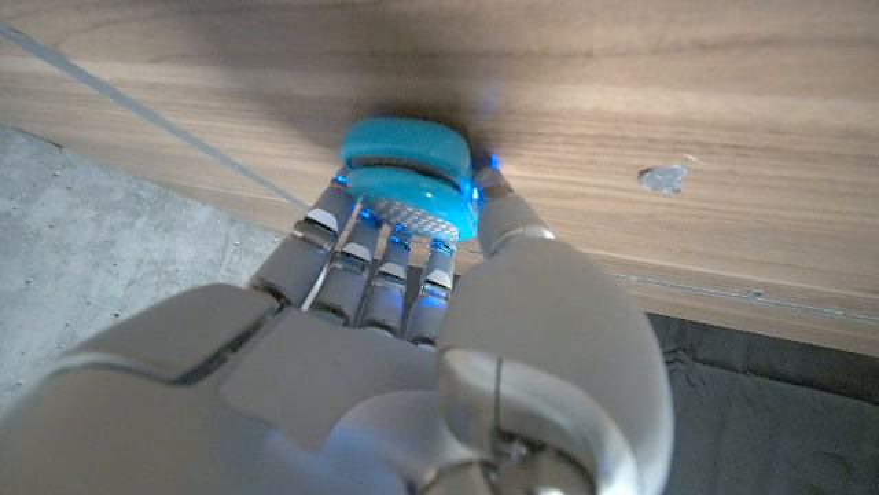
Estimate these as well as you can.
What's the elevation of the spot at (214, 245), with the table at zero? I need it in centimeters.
around 4.9 cm

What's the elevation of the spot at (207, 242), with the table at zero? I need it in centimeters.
around 4.7 cm

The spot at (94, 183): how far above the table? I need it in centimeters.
around 2.0 cm

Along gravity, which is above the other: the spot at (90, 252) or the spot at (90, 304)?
the spot at (90, 304)

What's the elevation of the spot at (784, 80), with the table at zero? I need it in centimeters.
around 0.0 cm

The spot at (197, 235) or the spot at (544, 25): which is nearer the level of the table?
the spot at (544, 25)

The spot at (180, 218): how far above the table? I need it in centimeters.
around 2.7 cm

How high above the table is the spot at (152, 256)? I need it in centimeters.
around 8.0 cm

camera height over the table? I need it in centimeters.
around 6.6 cm

